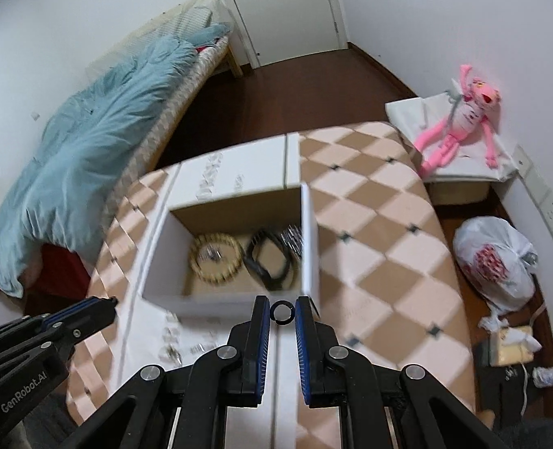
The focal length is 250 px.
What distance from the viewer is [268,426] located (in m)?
0.184

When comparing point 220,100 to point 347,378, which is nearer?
point 347,378

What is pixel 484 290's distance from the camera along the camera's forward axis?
0.481 metres

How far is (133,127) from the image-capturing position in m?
0.612

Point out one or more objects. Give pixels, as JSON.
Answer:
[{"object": "silver chain", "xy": [176, 353]}]

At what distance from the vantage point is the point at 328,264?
27.1cm

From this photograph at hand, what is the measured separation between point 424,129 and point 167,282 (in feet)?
2.861

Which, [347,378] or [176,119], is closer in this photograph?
[347,378]

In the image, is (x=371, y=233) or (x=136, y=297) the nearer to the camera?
(x=371, y=233)

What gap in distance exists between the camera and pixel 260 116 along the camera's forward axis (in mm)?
1439

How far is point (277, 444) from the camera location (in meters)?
0.170

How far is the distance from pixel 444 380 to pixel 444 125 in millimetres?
777

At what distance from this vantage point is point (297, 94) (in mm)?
1503

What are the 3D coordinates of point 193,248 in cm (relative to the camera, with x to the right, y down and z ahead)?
(-11.4, 3.1, 33.2)

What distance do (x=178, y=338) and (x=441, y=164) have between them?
74.9cm

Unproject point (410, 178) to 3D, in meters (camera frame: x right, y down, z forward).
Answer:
(0.183, -0.066, 0.306)

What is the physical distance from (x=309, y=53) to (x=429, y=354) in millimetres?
2517

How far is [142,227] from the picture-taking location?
0.411 meters
